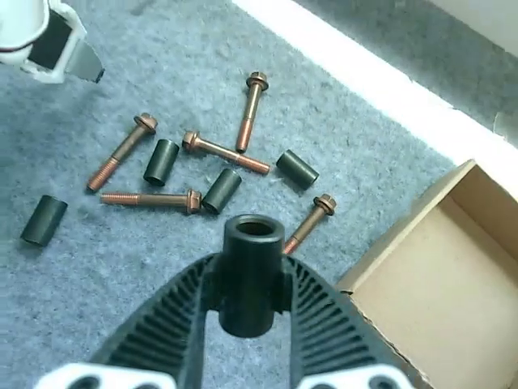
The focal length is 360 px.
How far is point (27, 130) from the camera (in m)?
0.293
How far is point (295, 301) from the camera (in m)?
0.101
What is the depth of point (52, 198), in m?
0.266
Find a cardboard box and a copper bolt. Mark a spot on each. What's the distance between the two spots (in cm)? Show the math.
Cardboard box: pixel (435, 284), depth ≈ 30.0 cm
Copper bolt: pixel (146, 123), depth ≈ 29.4 cm
Offset across the image ≈ 26.8 cm
Depth offset = 30.0 − 29.4 = 0.6 cm
Straight-line distance = √(offset across the image² + depth offset²) = √(26.8² + 0.6²) = 26.8 cm
